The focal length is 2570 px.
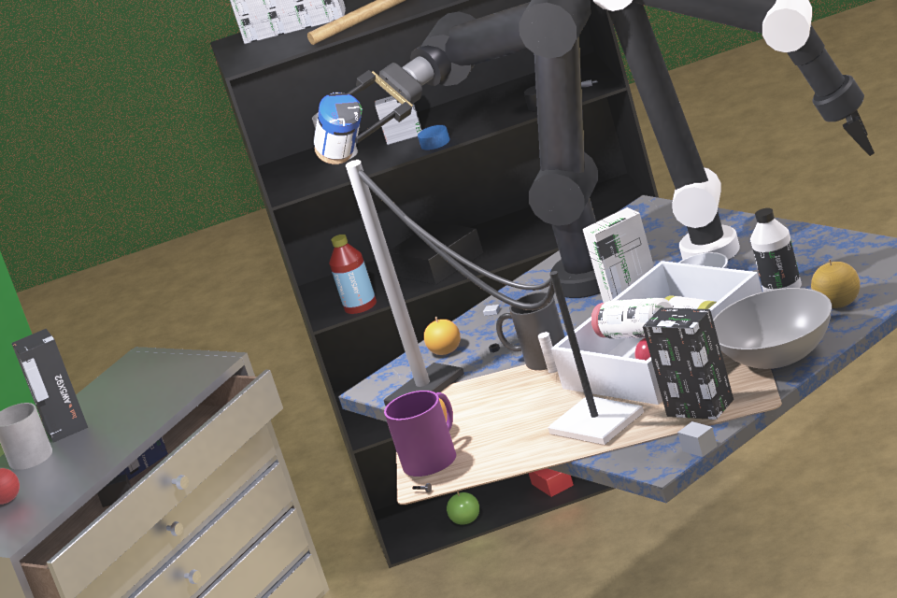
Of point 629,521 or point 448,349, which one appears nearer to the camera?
point 448,349

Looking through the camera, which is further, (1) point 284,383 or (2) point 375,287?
(1) point 284,383

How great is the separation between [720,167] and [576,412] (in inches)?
109.76

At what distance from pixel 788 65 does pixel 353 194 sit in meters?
2.301

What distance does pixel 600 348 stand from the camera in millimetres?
4206

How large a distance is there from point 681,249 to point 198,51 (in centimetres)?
299.4

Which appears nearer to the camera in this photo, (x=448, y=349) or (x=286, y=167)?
(x=448, y=349)

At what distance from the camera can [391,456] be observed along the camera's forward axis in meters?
5.535

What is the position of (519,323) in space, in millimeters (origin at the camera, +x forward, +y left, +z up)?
(4214, -116, -41)

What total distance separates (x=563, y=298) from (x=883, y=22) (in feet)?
11.993

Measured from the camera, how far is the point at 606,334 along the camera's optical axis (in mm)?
4140

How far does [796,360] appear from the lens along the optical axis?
3.994 m

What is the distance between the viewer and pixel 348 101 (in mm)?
4445

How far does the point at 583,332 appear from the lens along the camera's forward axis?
4172 millimetres

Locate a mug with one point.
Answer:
(421, 432)

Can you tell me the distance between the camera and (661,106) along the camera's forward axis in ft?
14.161

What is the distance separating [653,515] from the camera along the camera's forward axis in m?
5.248

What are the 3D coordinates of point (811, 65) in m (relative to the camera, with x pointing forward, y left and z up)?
(4.225, -0.596, 0.383)
